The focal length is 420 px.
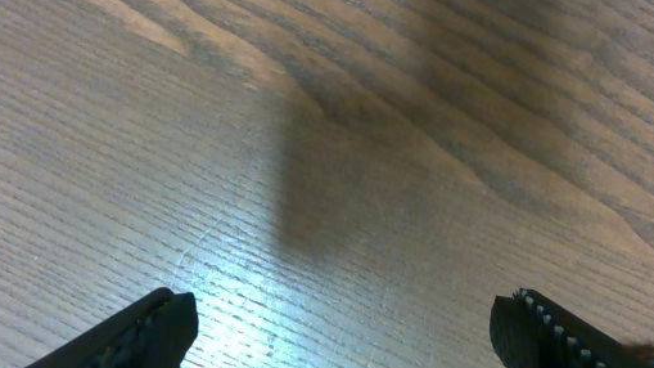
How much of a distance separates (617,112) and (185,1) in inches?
7.16

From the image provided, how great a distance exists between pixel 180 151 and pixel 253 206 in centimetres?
3.6

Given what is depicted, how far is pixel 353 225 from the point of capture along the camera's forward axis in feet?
0.551

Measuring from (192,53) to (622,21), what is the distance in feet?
0.581

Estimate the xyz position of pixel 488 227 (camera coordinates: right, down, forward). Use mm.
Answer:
(66, 17, 167)

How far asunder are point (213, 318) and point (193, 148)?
0.068m

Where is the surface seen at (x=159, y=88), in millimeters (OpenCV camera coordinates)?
(-66, -38, 167)

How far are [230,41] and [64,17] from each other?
0.066 meters

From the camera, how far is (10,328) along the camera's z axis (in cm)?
17.2

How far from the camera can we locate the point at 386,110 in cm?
16.6

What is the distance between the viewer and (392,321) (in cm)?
16.9

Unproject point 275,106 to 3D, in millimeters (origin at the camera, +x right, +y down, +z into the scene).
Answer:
(-20, -31, 167)

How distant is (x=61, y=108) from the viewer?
0.168 metres

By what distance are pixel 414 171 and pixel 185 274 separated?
10.0 cm

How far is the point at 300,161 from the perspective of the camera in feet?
0.549

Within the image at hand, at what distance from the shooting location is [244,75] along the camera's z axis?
167 millimetres

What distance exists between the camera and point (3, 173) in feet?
0.556

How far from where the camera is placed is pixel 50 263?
17.0cm
